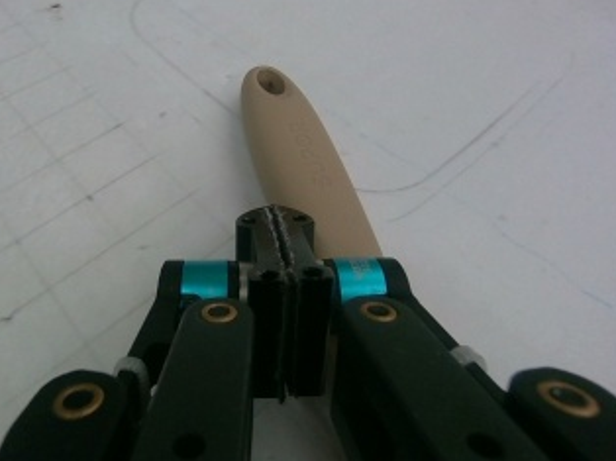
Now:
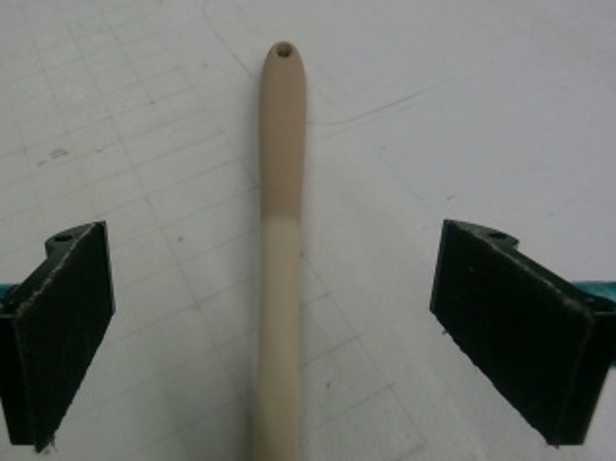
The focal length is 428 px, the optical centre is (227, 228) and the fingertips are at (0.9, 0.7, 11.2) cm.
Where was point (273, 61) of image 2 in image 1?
[263, 100]
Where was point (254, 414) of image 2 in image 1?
out of view
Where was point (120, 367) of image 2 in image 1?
out of view
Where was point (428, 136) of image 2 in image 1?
[553, 184]
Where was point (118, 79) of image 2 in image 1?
[16, 161]
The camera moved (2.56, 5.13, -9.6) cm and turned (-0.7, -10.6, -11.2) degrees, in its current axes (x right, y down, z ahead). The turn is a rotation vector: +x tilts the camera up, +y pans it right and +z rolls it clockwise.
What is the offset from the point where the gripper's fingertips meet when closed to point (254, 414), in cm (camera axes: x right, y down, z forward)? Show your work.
In image 1: out of view, so can't triangulate
Depth by eye: about 14.3 cm
Right of the camera = (x - centre x) * depth / focal length = (254 - 227) * 14.3 / 428 = 0.9 cm
Down from the camera = (y - centre y) * depth / focal length = (414 - 228) * 14.3 / 428 = 6.2 cm
From the fingertips = (right, down, depth) - fingertips = (0.9, 6.2, 14.3) - (0.9, 0.7, 11.2) = (0.0, 5.5, 3.1) cm
Would the fingertips close on that exact spot? no
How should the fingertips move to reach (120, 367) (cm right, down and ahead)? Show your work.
In image 1: out of view, so can't triangulate
Depth by eye: about 15.5 cm
Right of the camera = (x - centre x) * depth / focal length = (120 - 227) * 15.5 / 428 = -3.9 cm
Down from the camera = (y - centre y) * depth / focal length = (367 - 228) * 15.5 / 428 = 5.0 cm
From the fingertips = (right, down, depth) - fingertips = (-3.9, 5.0, 15.5) - (0.9, 0.7, 11.2) = (-4.8, 4.3, 4.3) cm
Would the fingertips close on that exact spot? no
